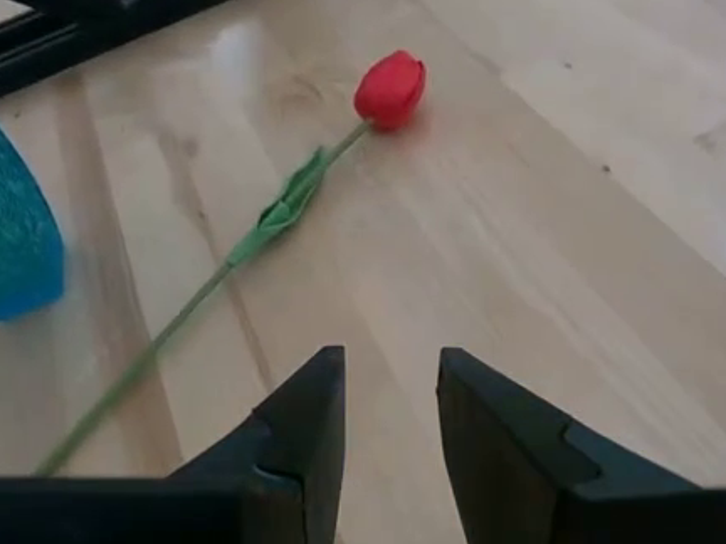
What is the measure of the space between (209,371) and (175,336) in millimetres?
28

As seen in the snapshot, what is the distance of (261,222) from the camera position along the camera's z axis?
0.272 meters

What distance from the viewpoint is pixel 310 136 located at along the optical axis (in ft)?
1.051

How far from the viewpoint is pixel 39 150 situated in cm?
35.5

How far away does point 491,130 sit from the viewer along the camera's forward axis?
300 mm

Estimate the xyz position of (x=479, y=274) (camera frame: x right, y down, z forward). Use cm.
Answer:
(5.3, 0.1, 25.0)

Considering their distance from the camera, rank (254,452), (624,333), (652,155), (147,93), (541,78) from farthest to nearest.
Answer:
1. (147,93)
2. (541,78)
3. (652,155)
4. (624,333)
5. (254,452)

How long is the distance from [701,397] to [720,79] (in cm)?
18.6

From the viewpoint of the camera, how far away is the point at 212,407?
23.2 cm

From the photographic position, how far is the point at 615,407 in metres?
0.208

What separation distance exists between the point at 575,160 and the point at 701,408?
0.132 meters

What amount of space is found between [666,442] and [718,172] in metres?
0.139

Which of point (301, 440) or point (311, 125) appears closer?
point (301, 440)

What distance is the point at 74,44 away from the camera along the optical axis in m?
0.399

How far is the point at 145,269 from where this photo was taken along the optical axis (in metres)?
0.282

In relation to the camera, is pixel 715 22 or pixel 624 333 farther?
pixel 715 22

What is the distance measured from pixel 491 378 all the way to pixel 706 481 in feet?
0.489

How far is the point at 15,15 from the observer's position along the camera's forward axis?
0.418 metres

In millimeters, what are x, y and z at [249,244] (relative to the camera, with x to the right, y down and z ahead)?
(-57, -14, 269)

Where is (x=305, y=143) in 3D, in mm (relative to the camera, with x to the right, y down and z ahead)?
(-34, -75, 317)

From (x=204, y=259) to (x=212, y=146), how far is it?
0.087m

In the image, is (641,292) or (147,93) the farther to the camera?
(147,93)

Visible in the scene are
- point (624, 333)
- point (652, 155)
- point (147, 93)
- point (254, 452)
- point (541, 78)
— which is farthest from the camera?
point (147, 93)
